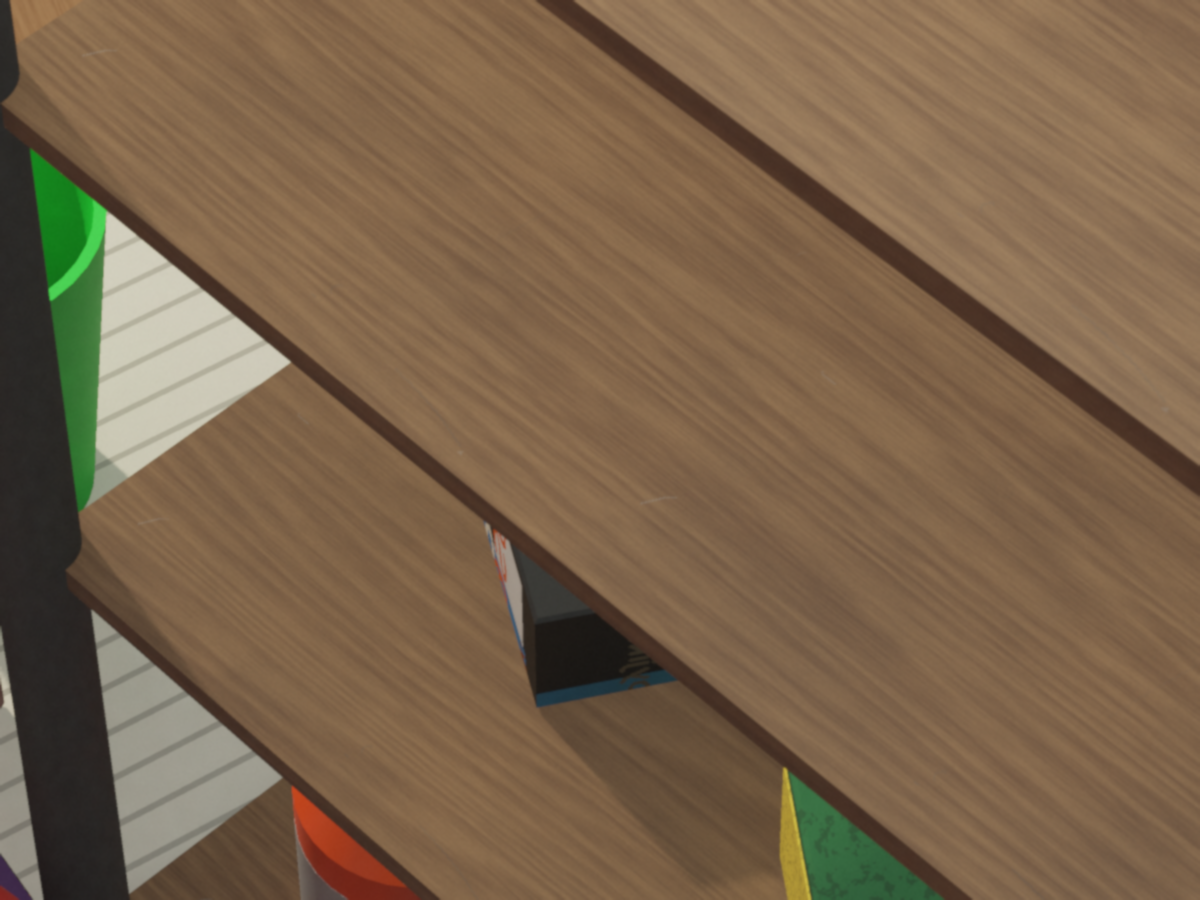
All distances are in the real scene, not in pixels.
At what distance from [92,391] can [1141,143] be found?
1.691 ft

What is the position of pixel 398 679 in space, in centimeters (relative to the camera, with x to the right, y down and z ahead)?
(-4.1, 4.7, 102.5)

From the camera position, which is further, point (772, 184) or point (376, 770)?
point (376, 770)

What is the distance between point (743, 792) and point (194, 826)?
0.215m

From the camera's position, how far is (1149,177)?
0.732m

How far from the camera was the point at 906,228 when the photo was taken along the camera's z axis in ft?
2.381

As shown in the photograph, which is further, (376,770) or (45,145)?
(376,770)

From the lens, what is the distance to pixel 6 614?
3.463 ft

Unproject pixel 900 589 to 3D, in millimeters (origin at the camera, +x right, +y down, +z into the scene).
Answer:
(51, 24, 862)

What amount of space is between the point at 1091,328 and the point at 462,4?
0.868ft

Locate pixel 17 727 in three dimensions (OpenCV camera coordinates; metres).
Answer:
(-0.126, 0.060, 1.091)

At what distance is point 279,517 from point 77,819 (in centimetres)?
10.0

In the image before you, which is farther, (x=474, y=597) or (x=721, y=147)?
(x=474, y=597)

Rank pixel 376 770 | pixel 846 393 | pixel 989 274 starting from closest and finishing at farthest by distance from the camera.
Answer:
pixel 989 274, pixel 846 393, pixel 376 770

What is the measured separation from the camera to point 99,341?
1203mm

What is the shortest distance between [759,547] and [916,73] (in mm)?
144

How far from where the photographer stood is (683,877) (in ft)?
3.262

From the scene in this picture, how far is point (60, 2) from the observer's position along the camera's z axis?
102.27 inches

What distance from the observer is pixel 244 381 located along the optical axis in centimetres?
126.9

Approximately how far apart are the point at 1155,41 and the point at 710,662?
155 mm

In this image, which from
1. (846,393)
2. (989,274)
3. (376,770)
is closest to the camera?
(989,274)

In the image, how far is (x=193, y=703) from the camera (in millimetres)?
1205

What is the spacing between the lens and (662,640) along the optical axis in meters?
0.855
